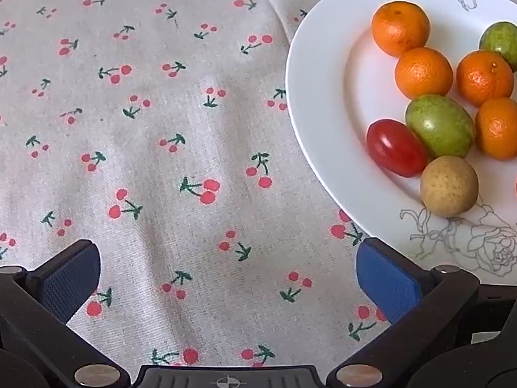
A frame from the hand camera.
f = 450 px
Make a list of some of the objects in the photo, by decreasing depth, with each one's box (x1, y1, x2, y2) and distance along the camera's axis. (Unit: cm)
- orange fruit: [371, 1, 430, 58], 21.9 cm
- orange fruit: [394, 47, 453, 99], 20.2 cm
- orange fruit: [456, 50, 514, 107], 20.1 cm
- red tomato: [366, 119, 428, 178], 18.7 cm
- green fruit: [405, 94, 475, 158], 18.3 cm
- brown potato: [420, 156, 479, 218], 16.6 cm

